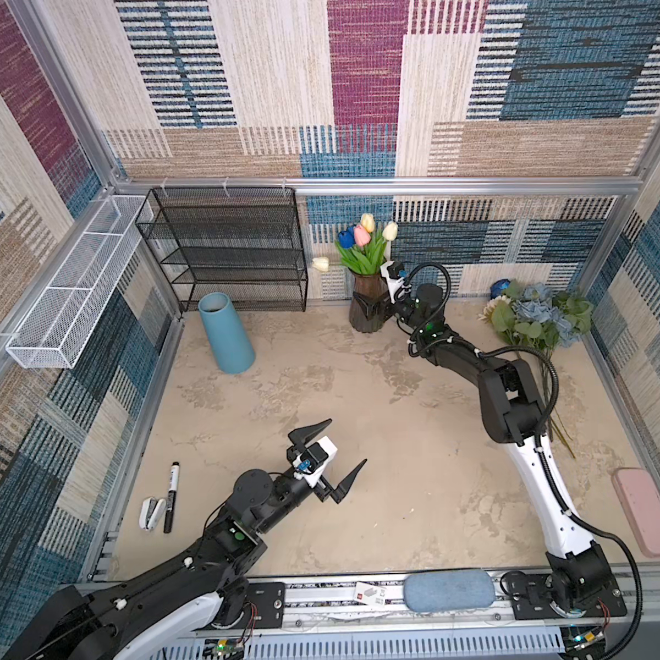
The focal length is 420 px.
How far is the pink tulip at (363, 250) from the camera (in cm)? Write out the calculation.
Real size ≈ 11.7 cm
Opposite edges: (363, 226), (363, 273)
Apparent size = 273 − 226 = 47 px
Depth = focal length × real size ÷ apparent size = 420 × 11.7 ÷ 47 = 104.6 cm
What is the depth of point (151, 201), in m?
0.94
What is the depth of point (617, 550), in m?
0.75
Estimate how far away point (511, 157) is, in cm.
95.4
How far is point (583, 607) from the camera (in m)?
0.69
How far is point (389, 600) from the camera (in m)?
0.76
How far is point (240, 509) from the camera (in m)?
0.59
